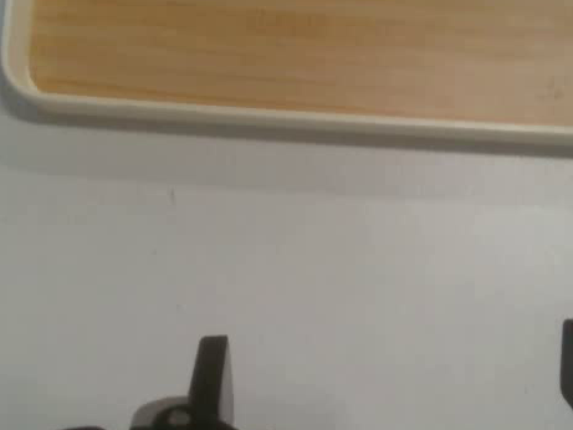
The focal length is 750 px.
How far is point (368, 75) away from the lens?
348 millimetres

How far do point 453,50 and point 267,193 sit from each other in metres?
0.11

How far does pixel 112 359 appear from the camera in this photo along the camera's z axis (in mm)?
329

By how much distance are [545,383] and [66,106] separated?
9.61 inches

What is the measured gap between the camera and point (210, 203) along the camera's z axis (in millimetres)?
339

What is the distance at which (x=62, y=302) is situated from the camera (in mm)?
331

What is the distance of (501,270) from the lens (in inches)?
13.44

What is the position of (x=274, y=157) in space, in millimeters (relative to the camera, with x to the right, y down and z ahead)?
(-6, -26, 343)

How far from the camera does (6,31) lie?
1.100 feet

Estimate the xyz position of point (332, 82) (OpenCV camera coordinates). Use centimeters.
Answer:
(2.1, -6.1, 34.7)

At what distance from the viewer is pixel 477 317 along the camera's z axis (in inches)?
13.32

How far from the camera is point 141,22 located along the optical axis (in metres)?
0.35

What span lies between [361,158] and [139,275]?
0.11 meters

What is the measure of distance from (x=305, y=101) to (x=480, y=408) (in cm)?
15.7

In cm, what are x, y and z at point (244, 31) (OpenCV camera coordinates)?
(-2.0, -8.5, 34.8)

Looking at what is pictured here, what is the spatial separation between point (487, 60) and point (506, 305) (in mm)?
112

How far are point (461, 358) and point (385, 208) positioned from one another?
0.244 ft

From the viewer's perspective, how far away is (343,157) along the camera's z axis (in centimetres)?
34.5
